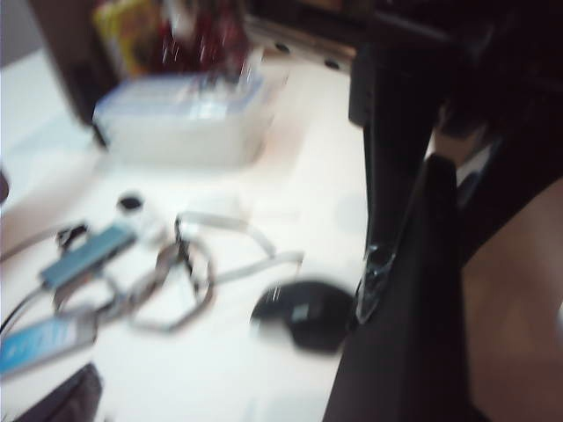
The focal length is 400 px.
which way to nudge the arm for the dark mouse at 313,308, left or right Right, as far as I can tell.
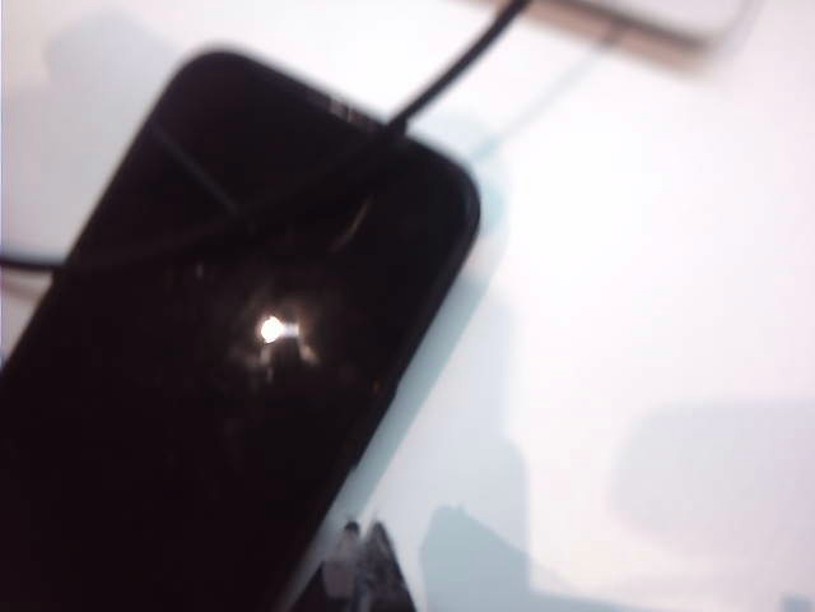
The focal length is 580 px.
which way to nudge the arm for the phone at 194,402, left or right Left, as far as I can tell.
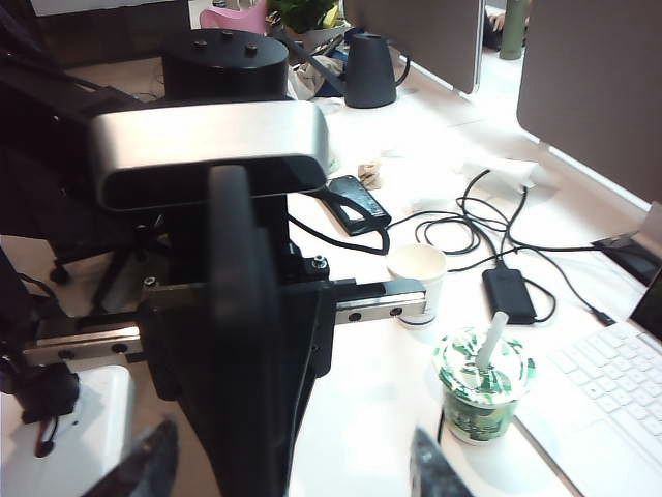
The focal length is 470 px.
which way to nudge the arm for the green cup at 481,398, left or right Right, as far as I can tell.
